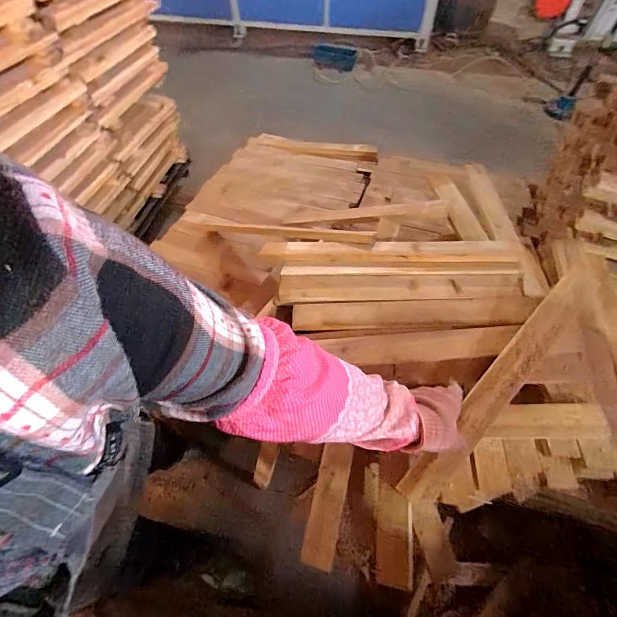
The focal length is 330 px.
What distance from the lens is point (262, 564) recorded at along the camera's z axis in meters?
0.968

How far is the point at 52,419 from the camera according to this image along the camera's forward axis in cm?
14.0

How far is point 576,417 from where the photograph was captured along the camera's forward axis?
521 mm

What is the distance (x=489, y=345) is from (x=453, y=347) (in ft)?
0.193

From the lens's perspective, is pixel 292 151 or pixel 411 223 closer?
pixel 411 223

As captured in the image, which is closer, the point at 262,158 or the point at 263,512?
the point at 263,512

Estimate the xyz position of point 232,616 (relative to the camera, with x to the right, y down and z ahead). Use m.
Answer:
(-0.205, 0.828, 0.889)

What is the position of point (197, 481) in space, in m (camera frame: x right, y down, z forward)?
(-0.367, 0.573, 1.092)

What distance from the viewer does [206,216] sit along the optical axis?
3.438ft

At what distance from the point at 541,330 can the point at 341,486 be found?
0.426 metres

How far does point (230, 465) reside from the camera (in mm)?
1117

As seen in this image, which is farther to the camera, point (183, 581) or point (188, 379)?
point (183, 581)

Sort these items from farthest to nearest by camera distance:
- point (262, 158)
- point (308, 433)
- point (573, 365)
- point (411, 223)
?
point (262, 158)
point (411, 223)
point (573, 365)
point (308, 433)

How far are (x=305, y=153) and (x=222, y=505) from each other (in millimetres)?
1273

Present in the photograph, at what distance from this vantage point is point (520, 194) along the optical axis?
1.177 meters

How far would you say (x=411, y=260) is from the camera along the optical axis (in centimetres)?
67.8

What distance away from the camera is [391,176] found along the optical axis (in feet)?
3.866

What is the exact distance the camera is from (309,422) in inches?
11.59

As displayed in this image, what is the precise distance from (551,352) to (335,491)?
42.9 cm

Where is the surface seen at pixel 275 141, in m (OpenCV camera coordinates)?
(-0.133, -0.667, 1.316)

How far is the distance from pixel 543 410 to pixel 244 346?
532mm

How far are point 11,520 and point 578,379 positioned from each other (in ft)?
2.405

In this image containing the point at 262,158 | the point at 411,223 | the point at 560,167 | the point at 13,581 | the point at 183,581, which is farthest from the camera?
the point at 262,158
